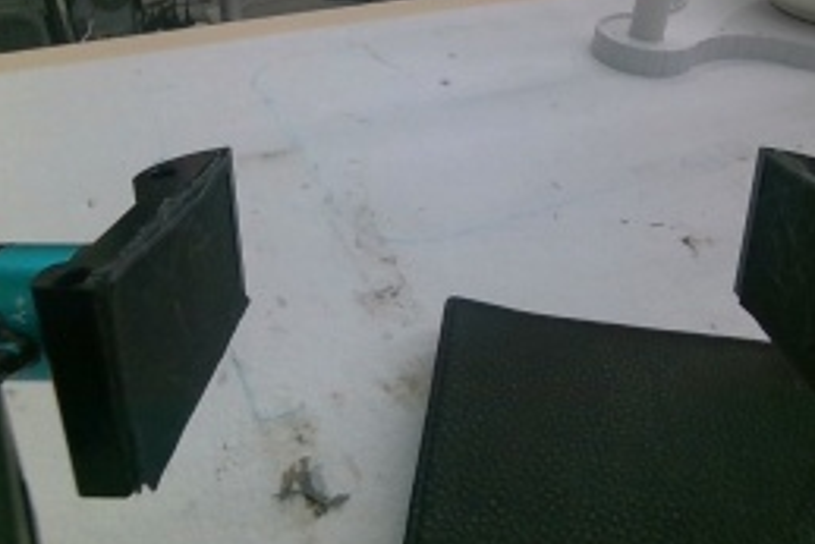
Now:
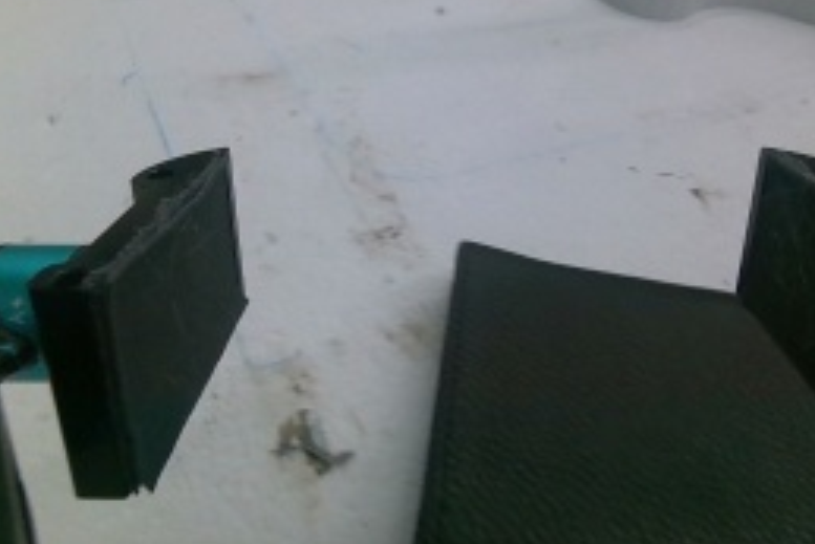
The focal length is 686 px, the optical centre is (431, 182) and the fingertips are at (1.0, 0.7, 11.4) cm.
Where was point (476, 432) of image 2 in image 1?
[454, 471]
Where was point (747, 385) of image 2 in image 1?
[721, 422]
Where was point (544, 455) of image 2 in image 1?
[517, 491]
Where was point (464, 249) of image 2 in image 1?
[451, 304]
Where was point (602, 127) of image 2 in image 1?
[596, 183]
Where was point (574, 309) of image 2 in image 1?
[554, 356]
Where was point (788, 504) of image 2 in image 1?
[748, 534]
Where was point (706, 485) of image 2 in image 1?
[671, 517]
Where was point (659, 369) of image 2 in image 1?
[635, 409]
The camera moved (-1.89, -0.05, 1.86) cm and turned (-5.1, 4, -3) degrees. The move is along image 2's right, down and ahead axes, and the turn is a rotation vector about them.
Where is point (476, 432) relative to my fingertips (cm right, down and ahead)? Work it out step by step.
In image 1: (454, 471)
Lens distortion: small
Without the rotation = (454, 471) rotated by (5.1, -4, 3) degrees = (393, 401)
Shift in x = 393 - 476 = -83 px
Pixels from centre = 393 - 431 = -38 px
Depth = (focal length · move right - pixels from centre · move ahead) / shift = (686 · (-1.89) - (-38) · 1.86) / (-83) = (-1296.54 - (-70.68)) / (-83) = -1225.86 / (-83) = 14.8 cm
Right of the camera = (x - centre x) · depth / focal length = (476 - 431) · 14.8 / 686 = 1.0 cm
Down from the camera = (y - centre y) · depth / focal length = (432 - 182) · 14.8 / 686 = 5.4 cm
Offset = (right, down, depth) - fingertips = (1.0, 5.4, 14.8) - (1.0, 0.7, 11.4) = (0.0, 4.7, 3.4) cm
Between the fingers? no
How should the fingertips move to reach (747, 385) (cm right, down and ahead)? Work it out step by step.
In image 1: (721, 422)
Lens distortion: small
Without the rotation = (721, 422) rotated by (5.1, -4, 3) degrees = (649, 363)
Shift in x = 649 - 747 = -98 px
Pixels from centre = 649 - 431 = 218 px
Depth = (focal length · move right - pixels from centre · move ahead) / shift = (686 · (-1.89) - 218 · 1.86) / (-98) = (-1296.54 - 405.48) / (-98) = -1702.02 / (-98) = 17.4 cm
Right of the camera = (x - centre x) · depth / focal length = (747 - 431) · 17.4 / 686 = 8.0 cm
Down from the camera = (y - centre y) · depth / focal length = (385 - 182) · 17.4 / 686 = 5.1 cm
Offset = (right, down, depth) - fingertips = (8.0, 5.1, 17.4) - (1.0, 0.7, 11.4) = (7.0, 4.4, 6.0) cm
Between the fingers? no
